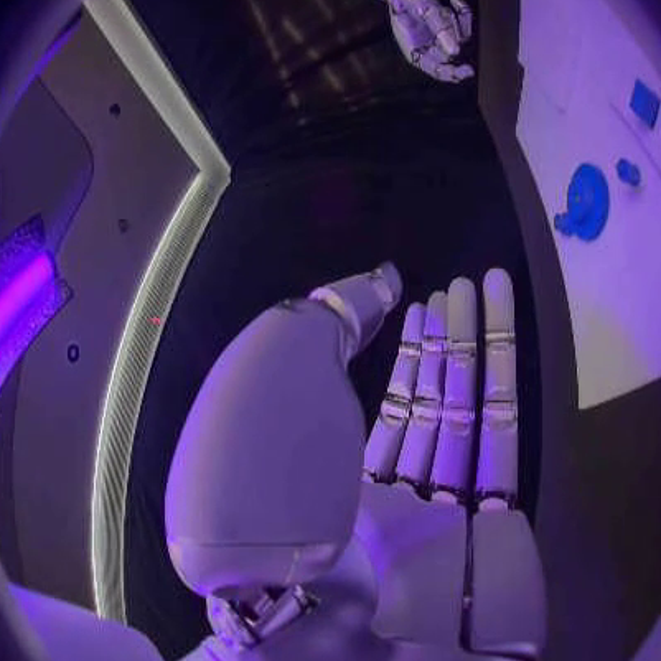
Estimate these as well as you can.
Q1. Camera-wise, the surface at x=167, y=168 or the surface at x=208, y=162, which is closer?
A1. the surface at x=167, y=168

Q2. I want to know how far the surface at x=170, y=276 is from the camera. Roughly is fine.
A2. 1.5 m

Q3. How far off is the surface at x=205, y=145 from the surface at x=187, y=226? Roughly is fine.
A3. 0.6 m

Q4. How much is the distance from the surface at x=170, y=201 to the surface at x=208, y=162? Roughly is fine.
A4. 0.4 m

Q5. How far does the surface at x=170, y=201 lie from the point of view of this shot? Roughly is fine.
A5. 1.5 m

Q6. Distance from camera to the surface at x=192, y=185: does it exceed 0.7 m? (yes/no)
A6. yes

